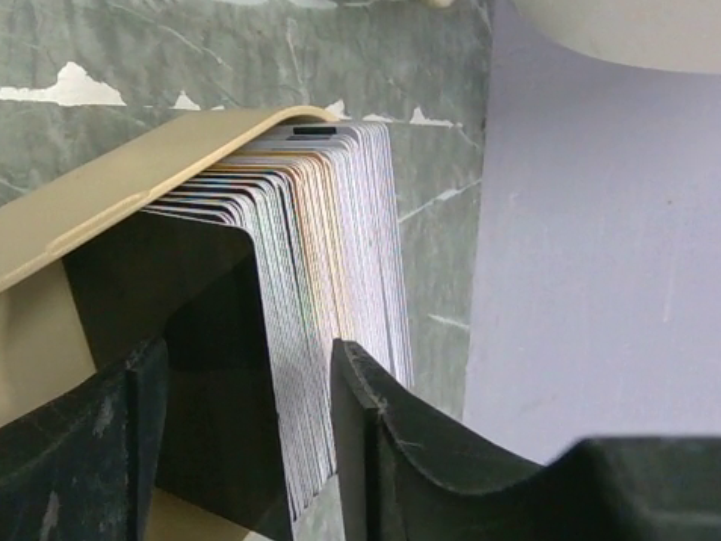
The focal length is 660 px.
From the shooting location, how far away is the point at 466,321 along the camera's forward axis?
0.42m

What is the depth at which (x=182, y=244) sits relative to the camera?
13.2 cm

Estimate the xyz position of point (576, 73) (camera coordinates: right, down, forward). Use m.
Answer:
(0.116, -0.108, 0.376)

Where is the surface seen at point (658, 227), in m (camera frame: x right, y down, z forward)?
(0.155, -0.023, 0.369)

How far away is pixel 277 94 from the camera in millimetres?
227

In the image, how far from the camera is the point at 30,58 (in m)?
0.14

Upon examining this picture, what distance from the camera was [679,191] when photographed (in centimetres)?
36.1

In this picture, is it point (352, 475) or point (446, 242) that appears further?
point (446, 242)

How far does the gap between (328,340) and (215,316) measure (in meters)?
0.03

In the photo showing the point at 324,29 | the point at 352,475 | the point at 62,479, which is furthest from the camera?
the point at 324,29

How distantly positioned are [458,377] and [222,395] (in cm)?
28.9

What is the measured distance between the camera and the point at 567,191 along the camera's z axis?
388 millimetres

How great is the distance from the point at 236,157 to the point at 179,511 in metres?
0.10

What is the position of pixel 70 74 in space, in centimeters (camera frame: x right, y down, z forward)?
(-7.2, -4.9, 15.5)

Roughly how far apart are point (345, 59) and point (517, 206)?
7.02 inches

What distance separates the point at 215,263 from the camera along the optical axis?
0.431 ft

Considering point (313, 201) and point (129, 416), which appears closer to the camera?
point (129, 416)

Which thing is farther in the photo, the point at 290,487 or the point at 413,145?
the point at 413,145

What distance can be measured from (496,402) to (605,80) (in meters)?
0.20

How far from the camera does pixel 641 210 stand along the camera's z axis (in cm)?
37.1

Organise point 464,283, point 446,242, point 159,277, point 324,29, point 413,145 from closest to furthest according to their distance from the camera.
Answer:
1. point 159,277
2. point 324,29
3. point 413,145
4. point 446,242
5. point 464,283

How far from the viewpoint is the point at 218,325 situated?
0.14 m

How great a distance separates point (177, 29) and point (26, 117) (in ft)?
0.19
